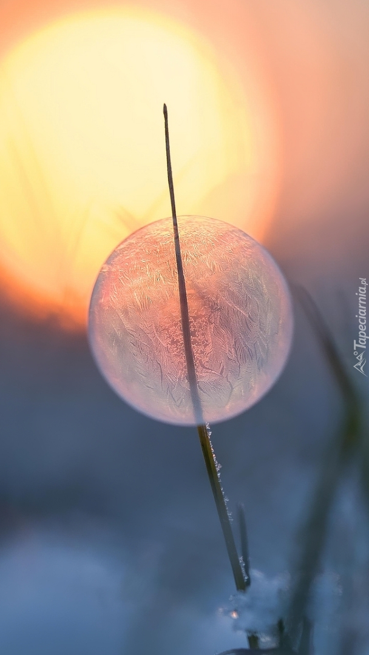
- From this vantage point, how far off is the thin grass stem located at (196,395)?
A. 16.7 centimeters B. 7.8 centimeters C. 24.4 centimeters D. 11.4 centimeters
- B
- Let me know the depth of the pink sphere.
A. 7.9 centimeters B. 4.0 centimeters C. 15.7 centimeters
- A
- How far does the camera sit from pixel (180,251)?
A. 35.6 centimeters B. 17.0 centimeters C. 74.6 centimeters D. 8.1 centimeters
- D
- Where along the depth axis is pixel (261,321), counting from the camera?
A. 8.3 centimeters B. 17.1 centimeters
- A
